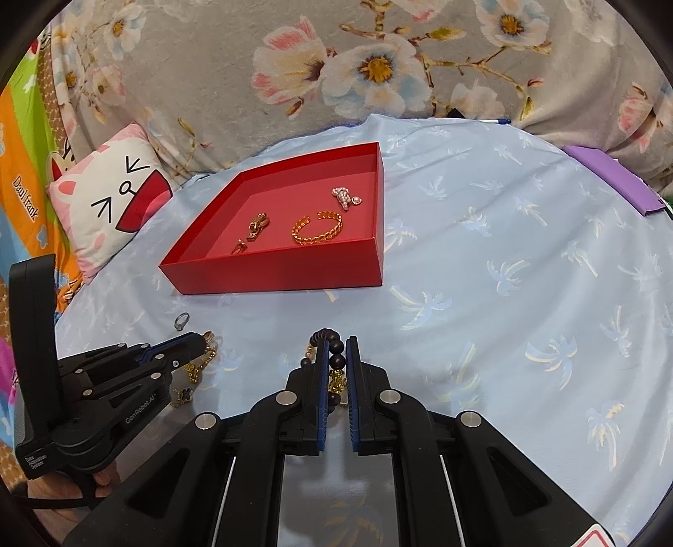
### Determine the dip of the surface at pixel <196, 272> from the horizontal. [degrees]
90°

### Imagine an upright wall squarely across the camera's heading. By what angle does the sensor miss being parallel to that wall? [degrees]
42°

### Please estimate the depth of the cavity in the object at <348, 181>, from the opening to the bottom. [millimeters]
47 millimetres

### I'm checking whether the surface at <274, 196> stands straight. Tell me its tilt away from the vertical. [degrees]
87°

